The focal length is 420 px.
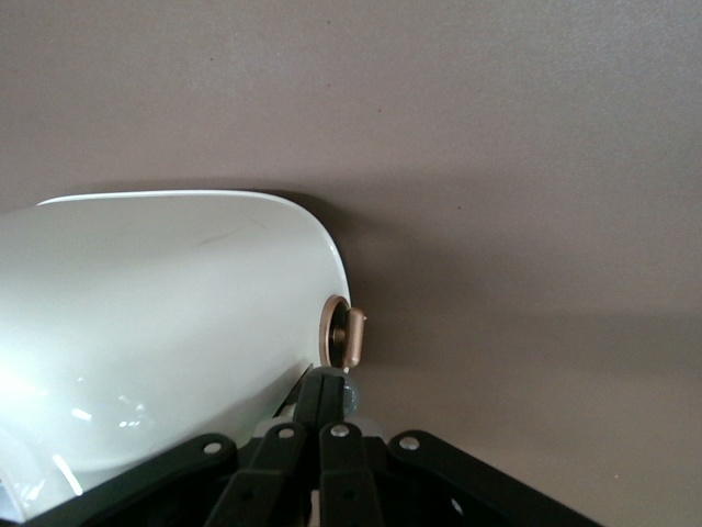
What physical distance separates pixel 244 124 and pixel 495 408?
0.213 meters

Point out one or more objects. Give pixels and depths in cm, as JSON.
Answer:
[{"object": "bronze round dial", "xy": [348, 335], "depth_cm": 20.4}, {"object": "small grey toaster button", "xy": [353, 393], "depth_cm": 15.4}]

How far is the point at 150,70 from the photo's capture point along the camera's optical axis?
23.1 centimetres

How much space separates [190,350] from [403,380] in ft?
0.518

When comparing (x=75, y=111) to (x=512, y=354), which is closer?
(x=512, y=354)

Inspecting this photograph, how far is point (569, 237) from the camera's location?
20.3cm

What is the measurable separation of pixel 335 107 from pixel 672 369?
21.4 cm

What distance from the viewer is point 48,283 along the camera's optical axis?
0.119m

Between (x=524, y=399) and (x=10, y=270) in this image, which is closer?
(x=10, y=270)

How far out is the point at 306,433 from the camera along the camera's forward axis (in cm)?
11.8

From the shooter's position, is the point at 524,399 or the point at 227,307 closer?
the point at 227,307

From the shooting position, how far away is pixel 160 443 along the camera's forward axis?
0.354ft

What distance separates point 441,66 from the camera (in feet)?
0.636

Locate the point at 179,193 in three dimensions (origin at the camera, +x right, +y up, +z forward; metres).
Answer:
(-0.095, 0.038, 0.226)

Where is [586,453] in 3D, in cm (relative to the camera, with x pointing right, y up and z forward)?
(13.0, -10.7, 23.7)

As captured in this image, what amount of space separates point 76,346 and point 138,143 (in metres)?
0.179

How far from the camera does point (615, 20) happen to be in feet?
0.563

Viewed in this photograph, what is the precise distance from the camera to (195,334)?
126 millimetres
